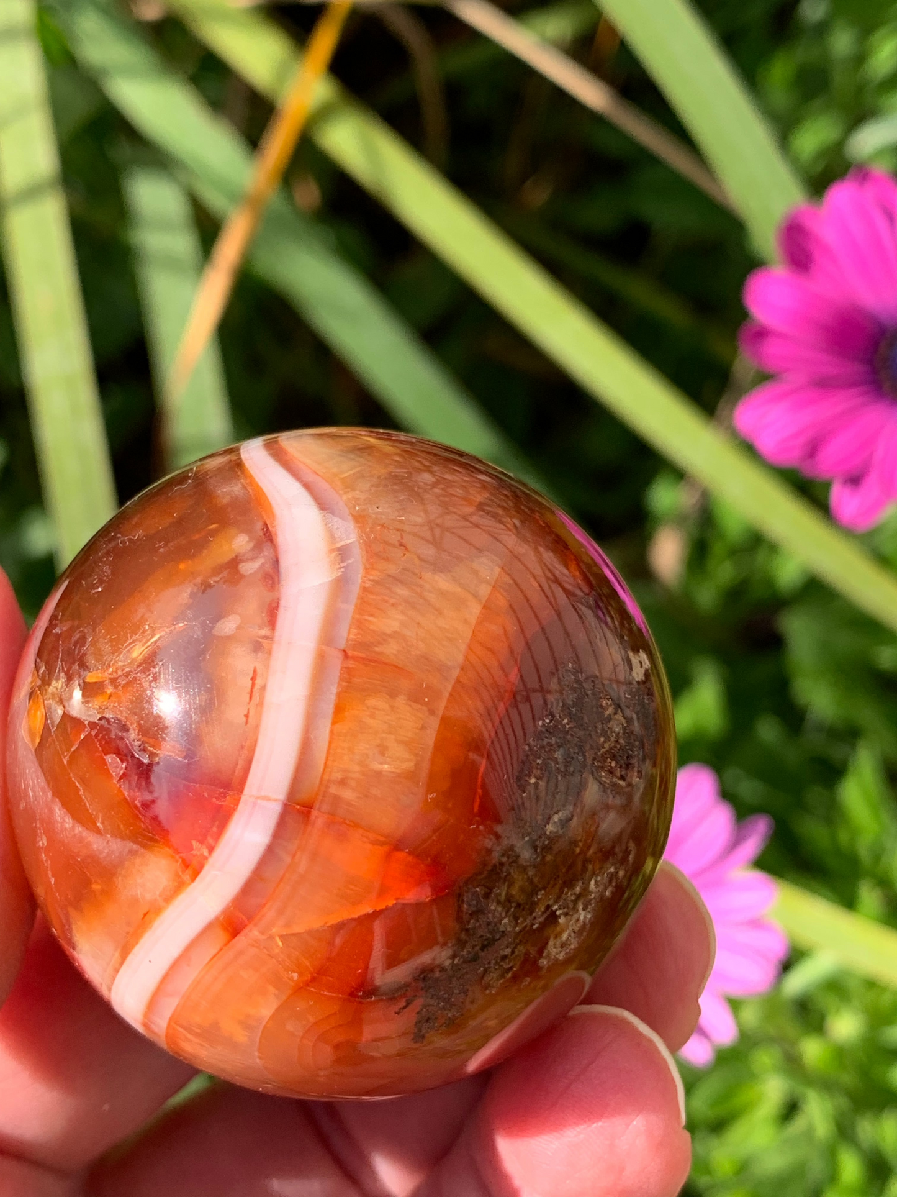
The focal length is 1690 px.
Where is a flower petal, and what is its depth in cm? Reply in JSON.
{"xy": [794, 418], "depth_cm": 28.4}
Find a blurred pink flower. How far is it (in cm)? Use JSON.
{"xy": [726, 901], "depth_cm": 28.9}
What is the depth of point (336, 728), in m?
0.209
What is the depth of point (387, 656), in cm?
21.0
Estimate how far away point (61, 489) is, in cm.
29.9
